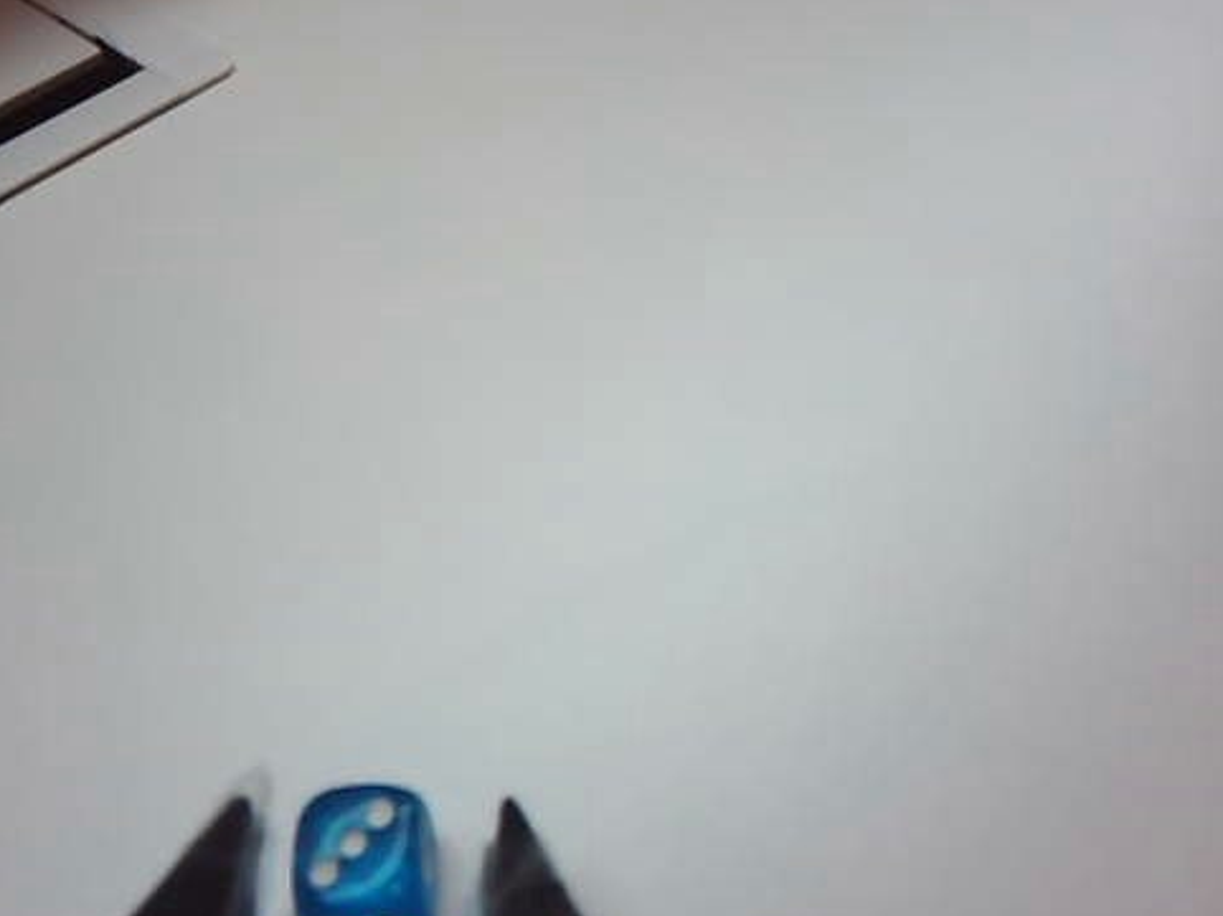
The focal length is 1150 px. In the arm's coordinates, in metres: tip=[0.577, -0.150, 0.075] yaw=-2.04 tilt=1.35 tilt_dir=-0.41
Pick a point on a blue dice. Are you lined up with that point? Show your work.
Blue dice: at (366, 874)
Spot straight below the gripper: (387, 873)
Gap right in the picture ~ -0.002 m
Gap up in the picture ~ 0.000 m
Picture right, in the arm's axes = (cos(yaw), sin(yaw)) = (cos(-2.04), sin(-2.04)) = (-0.452, -0.892)
Picture up, in the arm's axes = (-sin(yaw), cos(yaw)) = (0.892, -0.452)
Move = gap right * picture right + gap up * picture up = -0.002 * (-0.452, -0.892) + 0.000 * (0.892, -0.452) = (0.001, 0.002) m
Goal = tip + move = (0.577, -0.150) + (0.001, 0.002) = (0.578, -0.148) m
Distance to move = sqrt(0.001**2 + 0.002**2) = 0.002 m
Lined up (within 0.02 m)? 0.002 < 0.02, so yes
